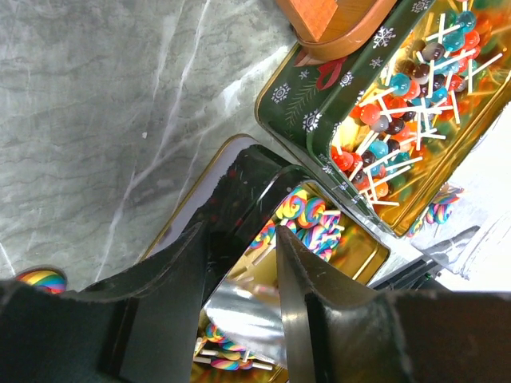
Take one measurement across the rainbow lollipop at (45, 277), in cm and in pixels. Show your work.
Real size ≈ 2.0 cm
Opposite edges: (26, 270), (66, 286)
Size in the image = sqrt((66 - 26)^2 + (286 - 270)^2) = 43 px
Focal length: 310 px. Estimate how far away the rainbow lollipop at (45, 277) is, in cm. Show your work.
Depth = focal length * real size / size in the image = 310 * 2.0 / 43 = 14.4 cm
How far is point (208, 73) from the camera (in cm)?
14.6
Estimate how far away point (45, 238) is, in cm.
13.9
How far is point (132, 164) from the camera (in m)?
0.15
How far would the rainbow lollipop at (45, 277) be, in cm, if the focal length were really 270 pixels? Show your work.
Depth = focal length * real size / size in the image = 270 * 2.0 / 43 = 12.6 cm
